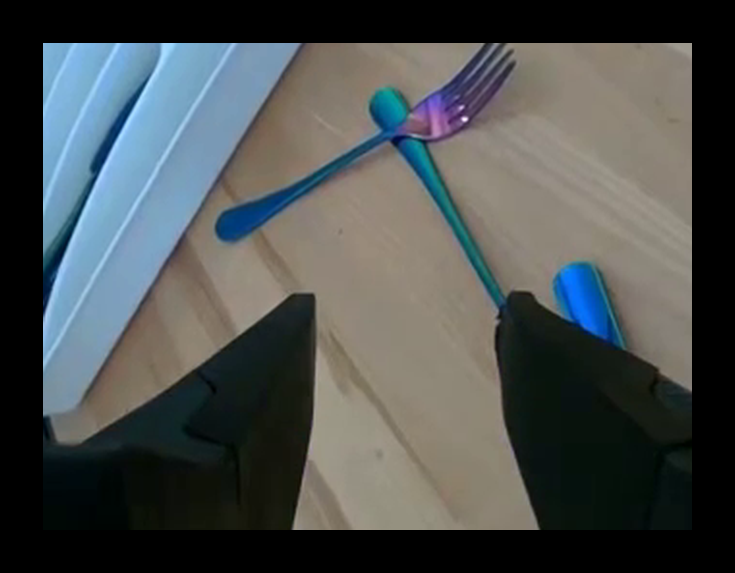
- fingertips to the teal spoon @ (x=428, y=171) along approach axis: 17.6 centimeters
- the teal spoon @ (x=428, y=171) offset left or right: 2.6 centimeters right
